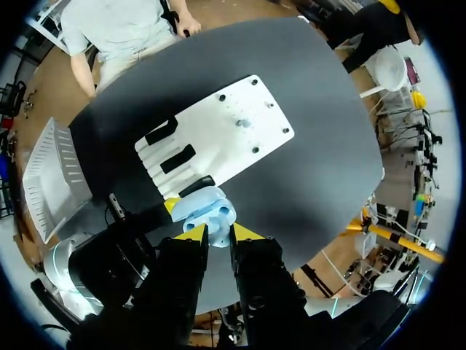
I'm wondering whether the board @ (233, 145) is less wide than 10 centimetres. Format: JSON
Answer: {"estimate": false}
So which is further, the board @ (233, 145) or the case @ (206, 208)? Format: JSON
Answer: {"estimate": "board"}
